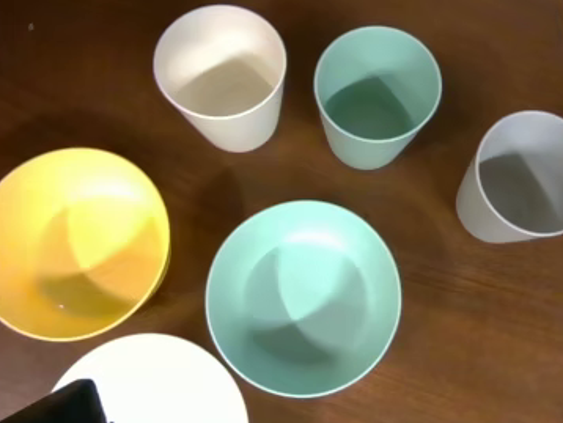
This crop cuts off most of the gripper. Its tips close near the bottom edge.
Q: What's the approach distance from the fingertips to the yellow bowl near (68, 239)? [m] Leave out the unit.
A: 0.243
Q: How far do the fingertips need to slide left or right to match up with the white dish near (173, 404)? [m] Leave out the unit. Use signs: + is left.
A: +0.118
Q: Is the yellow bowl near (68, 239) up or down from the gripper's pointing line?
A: down
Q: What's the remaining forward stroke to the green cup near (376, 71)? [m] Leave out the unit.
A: 0.298
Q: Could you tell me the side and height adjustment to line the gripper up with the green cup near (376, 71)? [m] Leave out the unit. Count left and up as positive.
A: -0.015, +0.011
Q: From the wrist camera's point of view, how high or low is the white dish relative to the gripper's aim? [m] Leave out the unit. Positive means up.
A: -0.180
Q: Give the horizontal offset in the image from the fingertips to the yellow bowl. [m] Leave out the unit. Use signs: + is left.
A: +0.201
